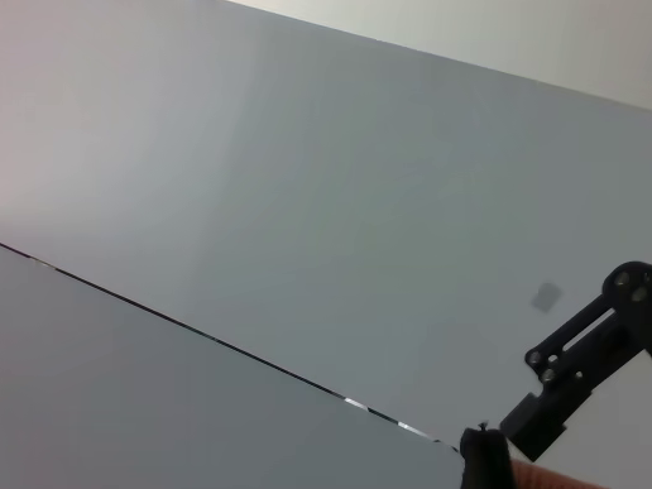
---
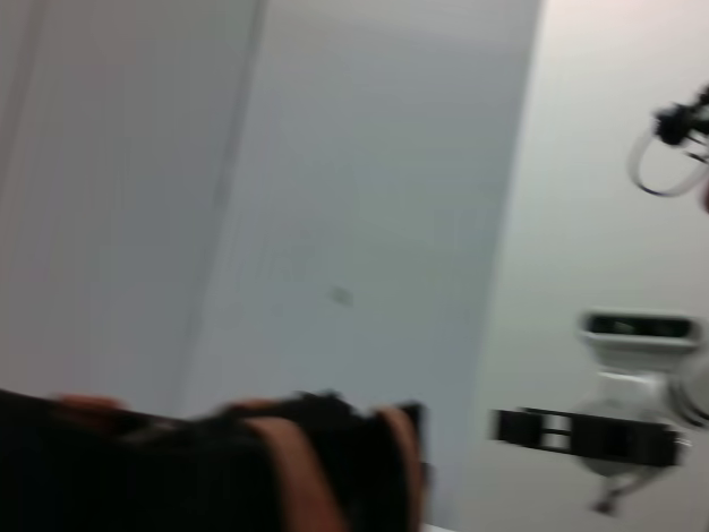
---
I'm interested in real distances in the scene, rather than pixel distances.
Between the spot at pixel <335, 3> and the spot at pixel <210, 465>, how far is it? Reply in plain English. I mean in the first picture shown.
That's roughly 158.7 centimetres.
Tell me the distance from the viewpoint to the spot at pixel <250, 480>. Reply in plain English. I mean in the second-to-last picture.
It's roughly 69.6 centimetres from the lens.
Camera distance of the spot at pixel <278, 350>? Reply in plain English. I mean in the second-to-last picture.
It's roughly 86.3 centimetres from the lens.
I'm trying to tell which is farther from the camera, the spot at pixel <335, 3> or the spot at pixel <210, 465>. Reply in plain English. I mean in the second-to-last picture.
the spot at pixel <335, 3>
